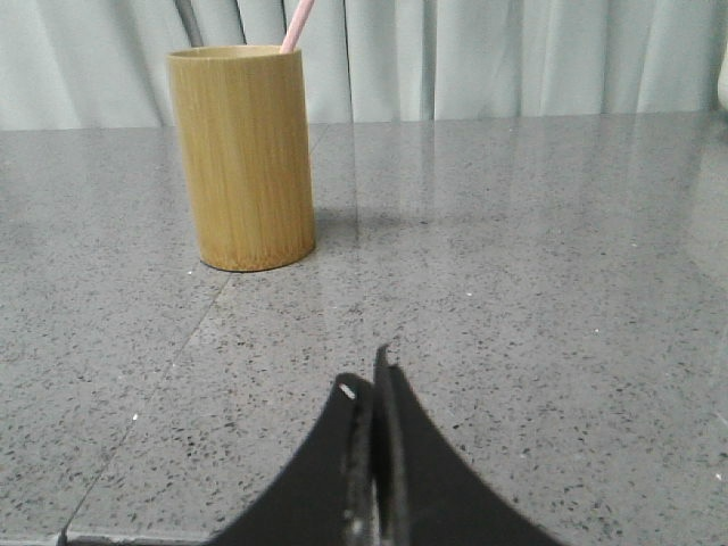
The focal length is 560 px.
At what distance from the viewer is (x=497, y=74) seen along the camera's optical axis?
0.703 m

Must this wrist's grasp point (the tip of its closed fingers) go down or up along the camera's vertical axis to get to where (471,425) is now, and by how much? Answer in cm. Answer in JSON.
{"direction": "down", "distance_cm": 3.5}

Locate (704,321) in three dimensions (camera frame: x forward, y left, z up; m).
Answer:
(0.285, -0.174, -0.031)

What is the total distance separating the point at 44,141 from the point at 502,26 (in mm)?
597

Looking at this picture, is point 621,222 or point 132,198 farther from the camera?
point 132,198

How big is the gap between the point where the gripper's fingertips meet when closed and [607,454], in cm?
13.4

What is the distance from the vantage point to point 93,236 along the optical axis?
17.02 inches

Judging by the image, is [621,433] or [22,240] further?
[22,240]

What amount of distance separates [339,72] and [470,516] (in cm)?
71.4

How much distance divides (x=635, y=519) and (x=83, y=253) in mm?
373

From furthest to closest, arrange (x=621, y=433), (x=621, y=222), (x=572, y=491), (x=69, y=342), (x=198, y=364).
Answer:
(x=621, y=222) > (x=69, y=342) > (x=198, y=364) > (x=621, y=433) > (x=572, y=491)

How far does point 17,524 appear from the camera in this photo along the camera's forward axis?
0.195 m

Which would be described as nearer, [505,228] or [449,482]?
[449,482]

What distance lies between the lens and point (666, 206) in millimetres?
427

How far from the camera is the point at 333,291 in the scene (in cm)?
33.2

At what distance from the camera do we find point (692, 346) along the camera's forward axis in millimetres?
267

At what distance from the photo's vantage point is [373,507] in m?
0.099

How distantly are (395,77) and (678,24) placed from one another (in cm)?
33.3

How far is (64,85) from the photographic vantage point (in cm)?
76.6

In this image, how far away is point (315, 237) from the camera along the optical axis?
0.394 metres

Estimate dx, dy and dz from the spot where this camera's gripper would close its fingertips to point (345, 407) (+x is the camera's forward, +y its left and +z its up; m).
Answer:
(-0.021, 0.006, 0.007)

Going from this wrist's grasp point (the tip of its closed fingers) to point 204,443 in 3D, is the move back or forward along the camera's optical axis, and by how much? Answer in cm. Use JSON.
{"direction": "forward", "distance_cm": 10.8}

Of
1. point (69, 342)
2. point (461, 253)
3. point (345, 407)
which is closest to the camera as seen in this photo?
point (345, 407)

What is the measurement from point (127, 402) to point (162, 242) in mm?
185

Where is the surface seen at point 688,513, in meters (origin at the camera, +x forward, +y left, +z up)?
(0.184, -0.107, -0.083)

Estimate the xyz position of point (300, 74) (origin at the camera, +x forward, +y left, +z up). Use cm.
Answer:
(34.0, 3.6, 11.2)

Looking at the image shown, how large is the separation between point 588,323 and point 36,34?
2.533 ft
